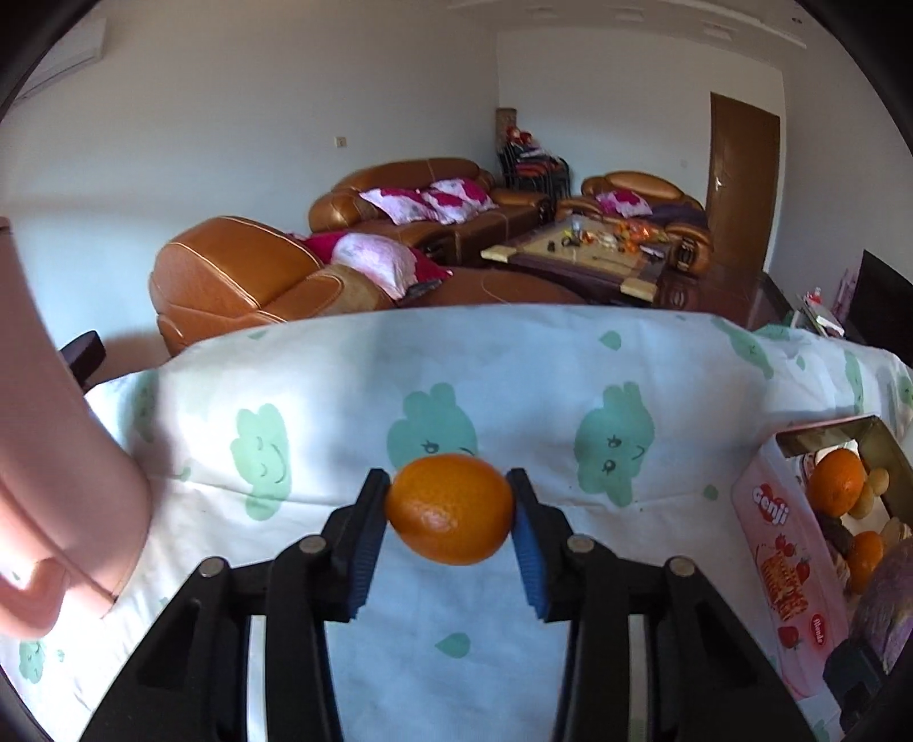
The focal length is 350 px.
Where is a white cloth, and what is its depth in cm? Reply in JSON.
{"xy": [445, 653], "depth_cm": 11.0}
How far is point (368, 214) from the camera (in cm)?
203.2
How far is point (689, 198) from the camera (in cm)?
257.0
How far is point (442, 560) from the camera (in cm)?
9.9
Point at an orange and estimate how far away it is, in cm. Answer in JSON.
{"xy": [448, 505], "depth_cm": 9.6}
